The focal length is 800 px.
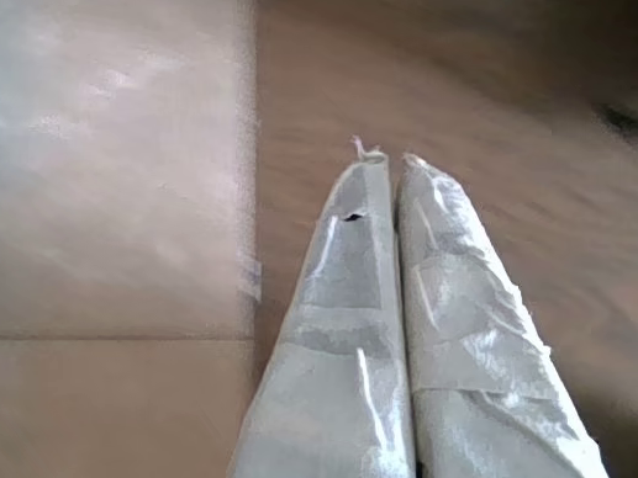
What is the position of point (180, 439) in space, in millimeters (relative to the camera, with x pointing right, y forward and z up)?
(-110, 645, -161)

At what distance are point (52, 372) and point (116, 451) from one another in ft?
0.272

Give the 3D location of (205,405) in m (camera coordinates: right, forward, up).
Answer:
(-0.090, 0.649, -0.135)

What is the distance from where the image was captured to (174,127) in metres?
0.677

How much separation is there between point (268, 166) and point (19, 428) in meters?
0.295

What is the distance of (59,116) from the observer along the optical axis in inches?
26.63

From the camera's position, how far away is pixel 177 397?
650 millimetres

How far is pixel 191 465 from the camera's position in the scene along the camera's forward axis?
64.3 centimetres

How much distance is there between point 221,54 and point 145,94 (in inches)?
2.90

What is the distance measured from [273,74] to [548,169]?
24.7 cm

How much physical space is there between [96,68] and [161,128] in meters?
0.078

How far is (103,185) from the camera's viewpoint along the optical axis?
67.0 cm

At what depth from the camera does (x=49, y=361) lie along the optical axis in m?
0.653

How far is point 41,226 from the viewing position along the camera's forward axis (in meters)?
0.665

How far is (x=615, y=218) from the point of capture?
0.667 m

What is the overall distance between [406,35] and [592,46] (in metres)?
0.160

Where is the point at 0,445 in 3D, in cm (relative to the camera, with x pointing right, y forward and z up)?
(-25.6, 64.6, -16.7)

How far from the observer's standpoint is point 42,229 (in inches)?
26.16
